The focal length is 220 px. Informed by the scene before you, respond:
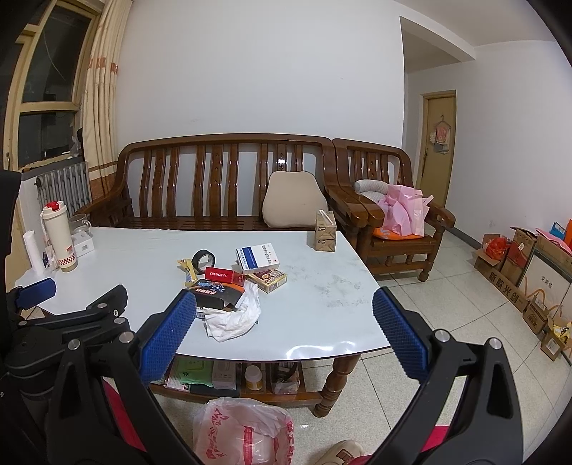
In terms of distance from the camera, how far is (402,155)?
5.034 ft

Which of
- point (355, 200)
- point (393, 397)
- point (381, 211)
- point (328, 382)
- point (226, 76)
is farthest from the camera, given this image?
point (226, 76)

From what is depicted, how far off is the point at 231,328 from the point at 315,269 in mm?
270

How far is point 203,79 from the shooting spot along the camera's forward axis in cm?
125.8

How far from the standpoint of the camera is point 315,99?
141.1 cm

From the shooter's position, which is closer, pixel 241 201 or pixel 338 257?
pixel 338 257

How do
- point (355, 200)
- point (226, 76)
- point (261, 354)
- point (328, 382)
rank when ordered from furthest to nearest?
point (226, 76)
point (355, 200)
point (328, 382)
point (261, 354)

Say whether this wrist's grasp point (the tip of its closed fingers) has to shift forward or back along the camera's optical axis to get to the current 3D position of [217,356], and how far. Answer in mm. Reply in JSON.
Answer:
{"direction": "forward", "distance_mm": 158}

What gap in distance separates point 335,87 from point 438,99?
220.1cm

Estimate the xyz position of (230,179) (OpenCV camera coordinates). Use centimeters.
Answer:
(-38.5, -34.6, 145.3)

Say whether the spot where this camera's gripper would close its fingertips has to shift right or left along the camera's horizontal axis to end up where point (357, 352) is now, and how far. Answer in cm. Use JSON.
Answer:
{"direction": "right", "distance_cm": 11.4}

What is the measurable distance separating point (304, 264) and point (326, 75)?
4.927ft

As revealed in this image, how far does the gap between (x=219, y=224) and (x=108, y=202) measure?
0.84m

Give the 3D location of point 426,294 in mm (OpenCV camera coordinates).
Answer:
(917, 422, 1185)

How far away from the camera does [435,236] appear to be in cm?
118.8

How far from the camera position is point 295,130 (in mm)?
1491

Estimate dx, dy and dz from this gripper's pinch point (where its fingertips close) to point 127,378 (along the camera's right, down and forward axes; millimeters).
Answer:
(-52, 11, -85)

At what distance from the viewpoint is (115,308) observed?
109 mm

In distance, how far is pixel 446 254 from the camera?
67.20 inches

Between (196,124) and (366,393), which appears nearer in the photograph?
(366,393)

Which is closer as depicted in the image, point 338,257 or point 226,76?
point 338,257

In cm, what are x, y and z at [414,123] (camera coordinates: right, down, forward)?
(208.8, -173.5, 285.3)

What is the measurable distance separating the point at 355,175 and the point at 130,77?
2.00 m

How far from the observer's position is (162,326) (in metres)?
0.07

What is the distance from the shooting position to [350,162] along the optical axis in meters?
1.53

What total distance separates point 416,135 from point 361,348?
362.3 cm

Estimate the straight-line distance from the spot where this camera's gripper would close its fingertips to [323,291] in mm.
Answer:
334
